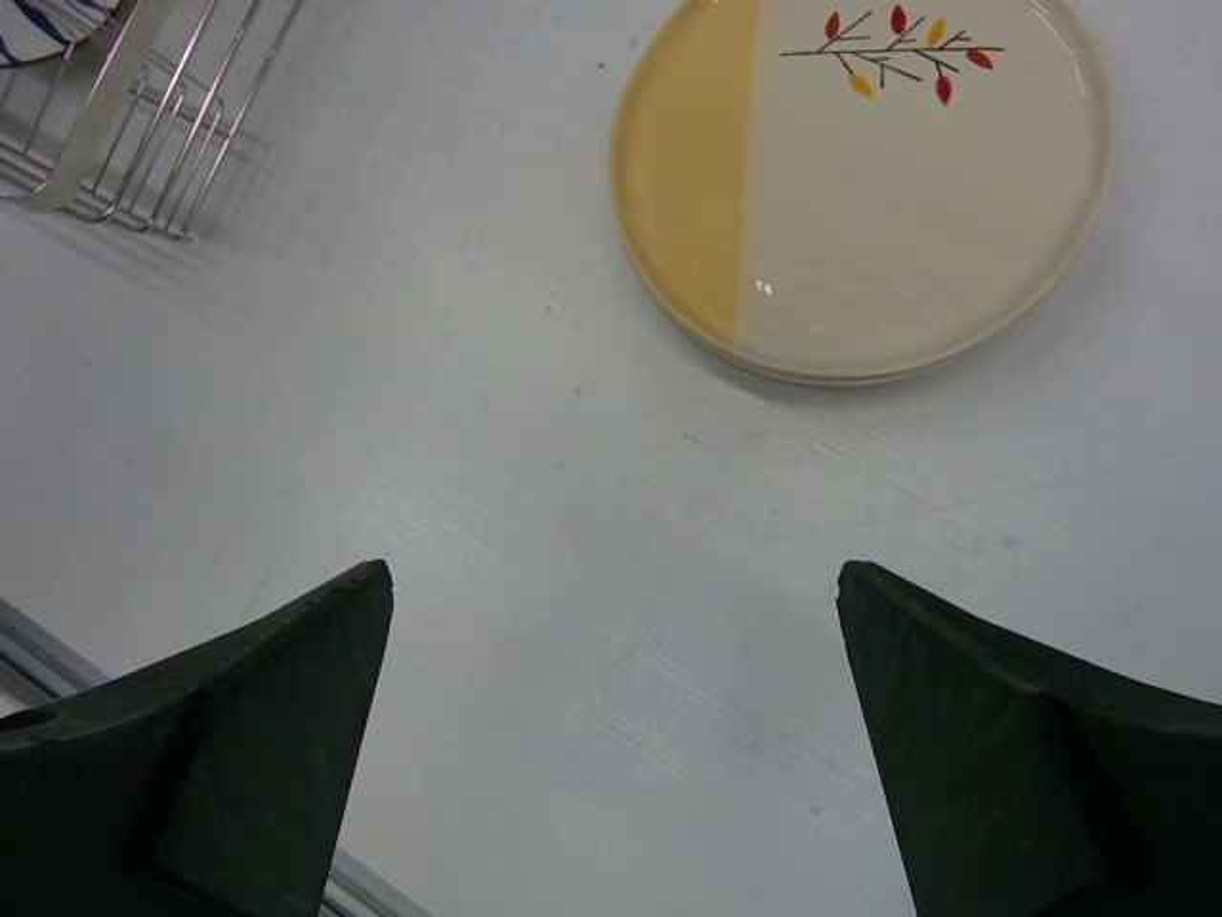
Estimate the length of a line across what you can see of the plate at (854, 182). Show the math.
Real span ≈ 20.4 cm
Edges: (613, 192), (1104, 192)
Span in the image = 1104 - 613 = 491 px
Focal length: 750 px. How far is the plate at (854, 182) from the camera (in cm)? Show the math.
Depth = focal length · real span / span in the image = 750 · 20.4 / 491 = 31.2 cm
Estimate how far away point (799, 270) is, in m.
0.32
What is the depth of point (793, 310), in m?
0.32
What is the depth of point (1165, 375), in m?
0.33
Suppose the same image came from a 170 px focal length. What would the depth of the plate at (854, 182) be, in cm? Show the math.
Depth = focal length · real span / span in the image = 170 · 20.4 / 491 = 7.1 cm
